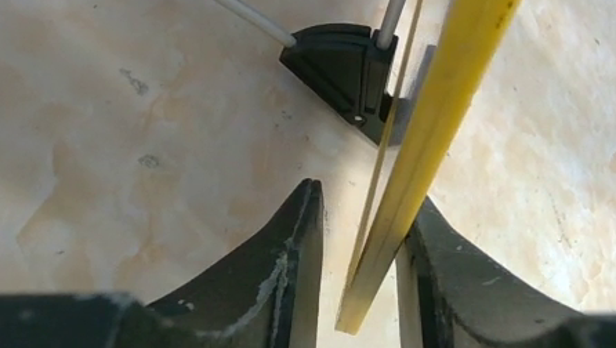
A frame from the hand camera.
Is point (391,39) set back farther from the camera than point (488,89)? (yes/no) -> No
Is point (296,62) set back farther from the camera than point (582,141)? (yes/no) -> No
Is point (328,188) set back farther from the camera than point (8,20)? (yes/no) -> Yes
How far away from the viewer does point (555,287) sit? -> Around 12.1 inches
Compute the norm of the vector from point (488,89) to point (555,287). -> Around 4.4 inches
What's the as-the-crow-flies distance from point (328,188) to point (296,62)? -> Around 1.9 inches
